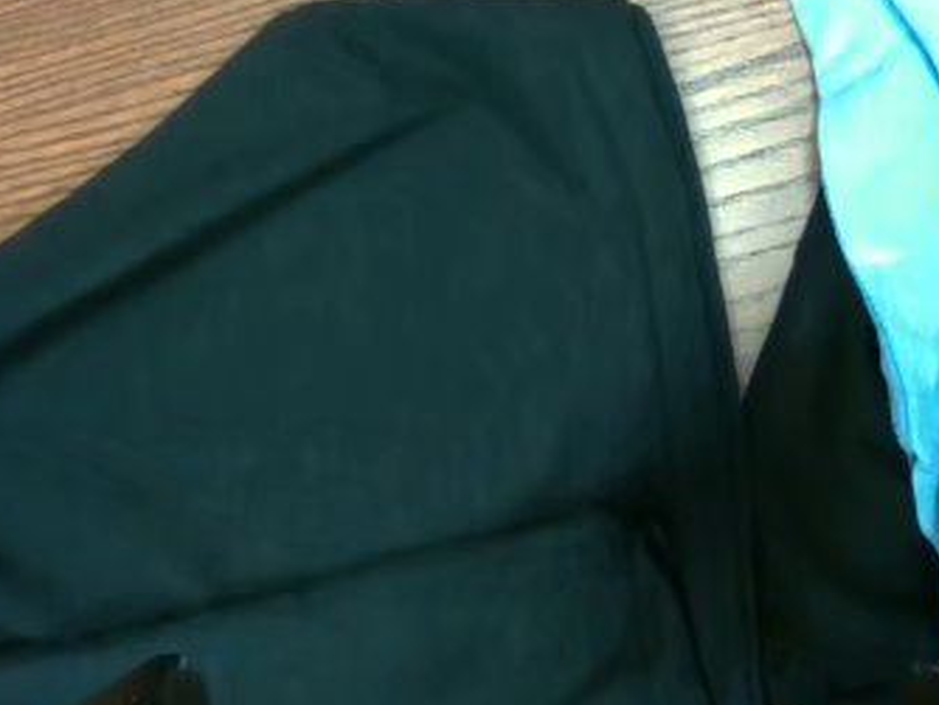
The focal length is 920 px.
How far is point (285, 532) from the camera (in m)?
0.297
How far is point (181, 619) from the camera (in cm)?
30.6
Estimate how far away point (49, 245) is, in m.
0.303
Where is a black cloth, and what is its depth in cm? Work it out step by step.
Position in the image: (850, 563)
Edge pixels: (761, 550), (921, 536)
Size in pixels = √((921 - 761)² + (550 - 536)²) = 161 px
True size ≈ 4.5 cm
Distance from the camera = focal length · true size / size in pixels = 920 · 4.5 / 161 = 25.7 cm
